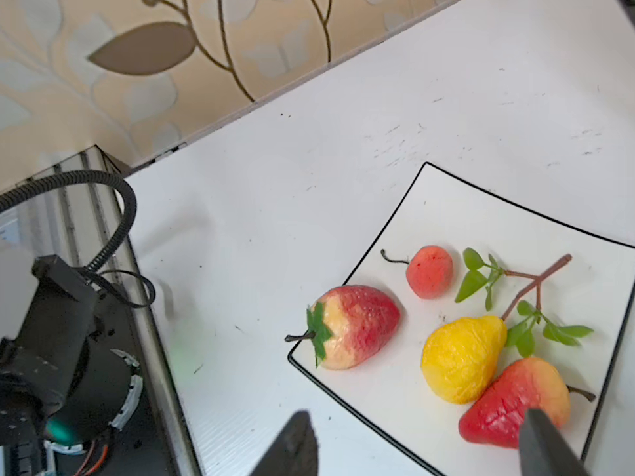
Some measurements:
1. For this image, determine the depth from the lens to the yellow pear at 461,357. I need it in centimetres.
29.2
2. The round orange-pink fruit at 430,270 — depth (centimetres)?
34.8
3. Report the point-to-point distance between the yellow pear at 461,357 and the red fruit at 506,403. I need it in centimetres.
3.8
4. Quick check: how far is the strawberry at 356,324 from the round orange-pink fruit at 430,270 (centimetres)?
7.3
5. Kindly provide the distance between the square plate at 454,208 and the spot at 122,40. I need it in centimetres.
41.5
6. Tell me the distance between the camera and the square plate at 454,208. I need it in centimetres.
40.4
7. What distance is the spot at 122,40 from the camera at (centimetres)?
54.0
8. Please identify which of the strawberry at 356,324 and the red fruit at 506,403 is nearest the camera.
red fruit
